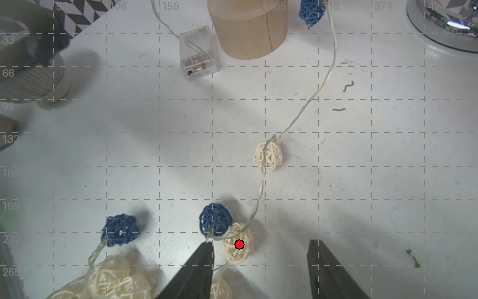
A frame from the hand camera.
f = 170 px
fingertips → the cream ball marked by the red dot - 65 millimeters
